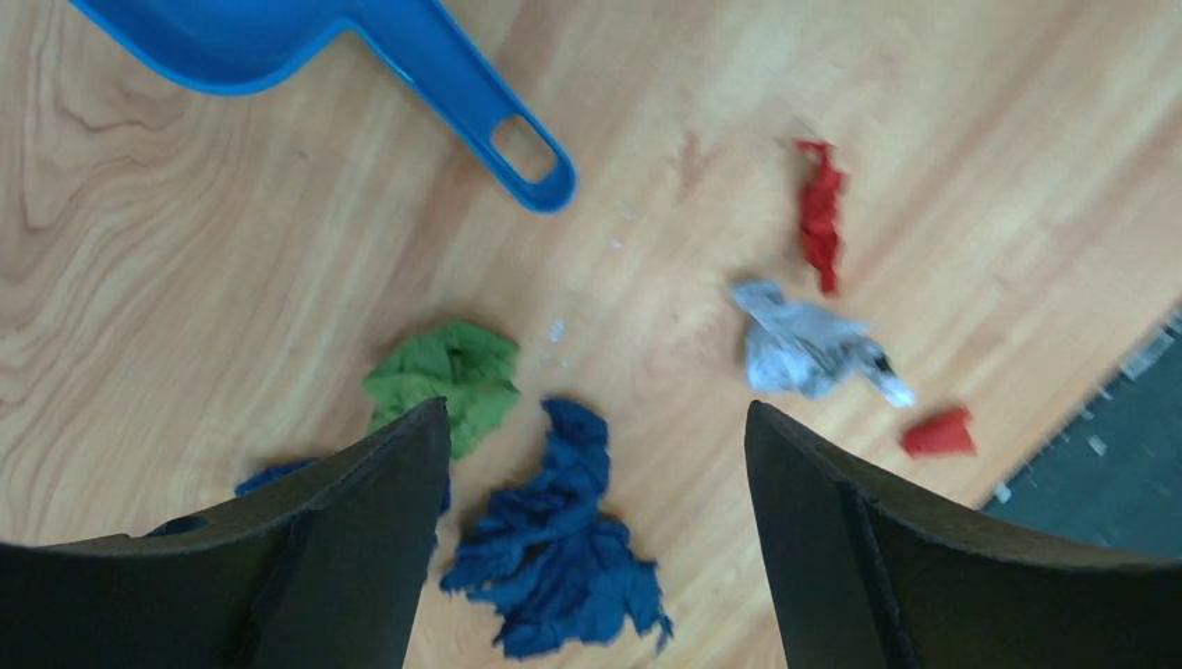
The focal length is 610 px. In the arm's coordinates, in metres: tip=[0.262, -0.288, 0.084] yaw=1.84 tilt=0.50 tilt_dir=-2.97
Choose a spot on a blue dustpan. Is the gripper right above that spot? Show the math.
Blue dustpan: pixel (227, 48)
Going straight down, the gripper lands at: (585, 310)
Offset right in the picture ≈ -0.102 m
Offset up in the picture ≈ 0.083 m
Picture right, in the arm's axes = (cos(yaw), sin(yaw)) = (cos(1.84), sin(1.84)) = (-0.266, 0.964)
Picture up, in the arm's axes = (-sin(yaw), cos(yaw)) = (-0.964, -0.266)
Move = offset right * picture right + offset up * picture up = -0.102 * (-0.266, 0.964) + 0.083 * (-0.964, -0.266) = (-0.053, -0.120) m
Target = tip + move = (0.262, -0.288) + (-0.053, -0.120) = (0.209, -0.408) m
Distance to move = sqrt((-0.053)^2 + (-0.120)^2) = 0.131 m
Lined up (within 0.02 m)? 0.131 >= 0.02, so no
